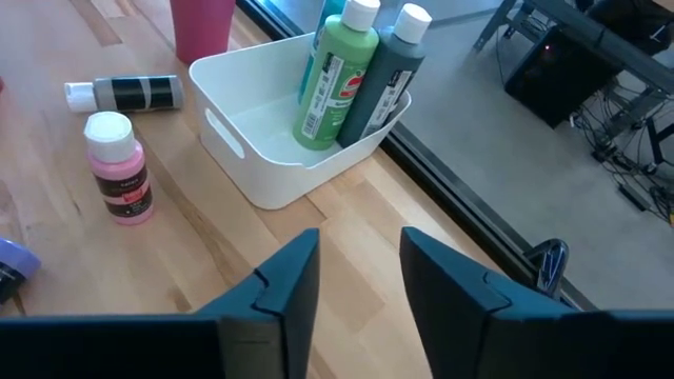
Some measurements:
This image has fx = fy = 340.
what move, relative to the hand itself, reaches the dark teal bottle located at [389, 74]
Give it in centimetres.
3.9 cm right, 4.2 cm up and 23.6 cm forward to reach the dark teal bottle located at [389, 74].
Based on this wrist cam shot, is the pink bottle located at [119, 170] left of where the TCP is now? Yes or no?
yes
The black bottle located at [130, 93] left of the gripper? Yes or no?
yes
To center the gripper on the white tray located at [276, 148], go left or right?
Left, no doubt.
Where is the green bottle located at [339, 70] left-right relative to the gripper fingers, and how far? Give it in centimetres.
I'd say 0.7 cm left.
Quick check: fingertips to the green bottle located at [339, 70], along the approach axis, how far? Give it in centimetres.
22.6 cm forward.
